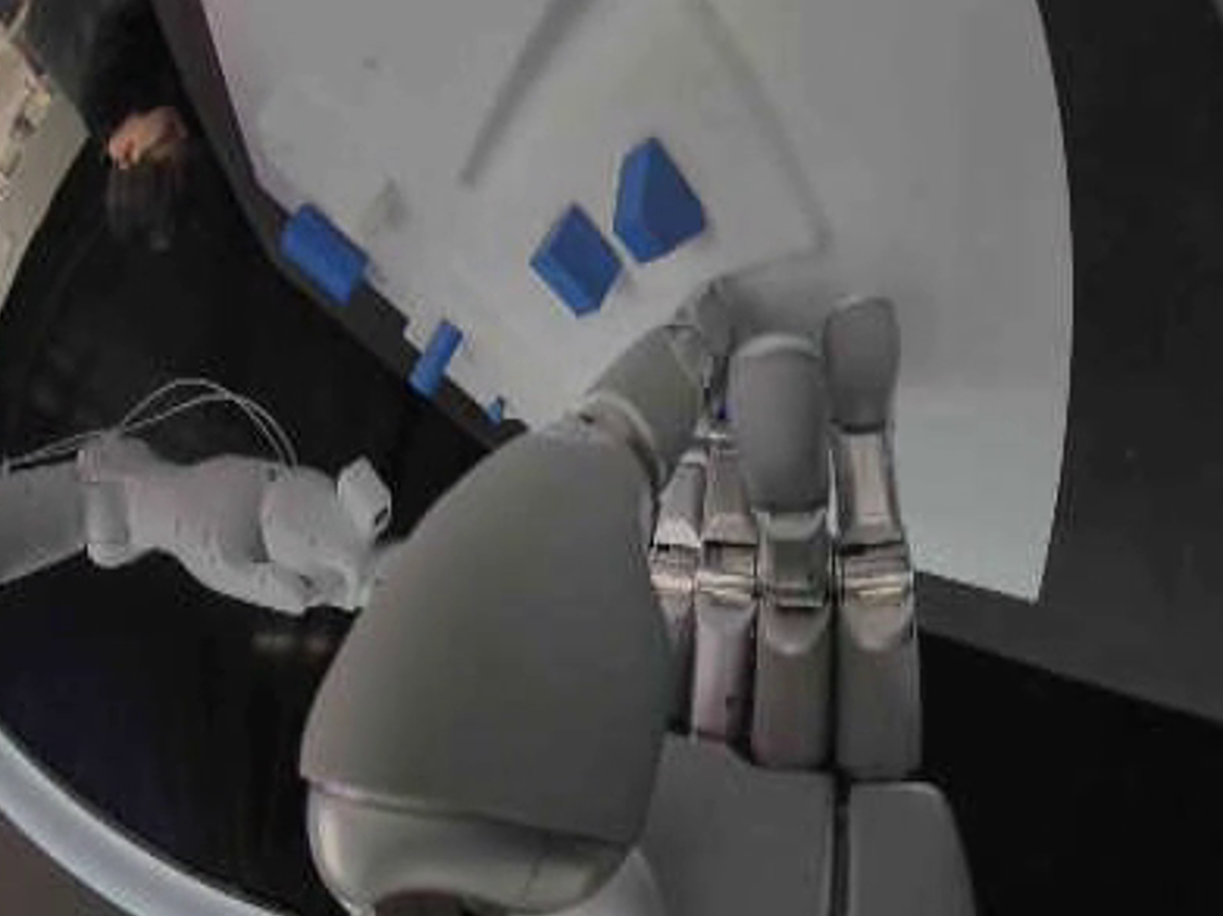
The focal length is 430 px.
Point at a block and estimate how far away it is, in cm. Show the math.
Position in the image: (661, 214)
Edges: (623, 165), (677, 246)
Size in pixels = sqrt((677 - 623)**2 + (246 - 165)**2) = 97 px
Actual size ~ 1.9 cm
Distance = focal length * actual size / size in pixels = 430 * 1.9 / 97 = 8.4 cm
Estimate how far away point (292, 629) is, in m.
0.89
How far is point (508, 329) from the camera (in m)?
0.22
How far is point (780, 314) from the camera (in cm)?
11.2
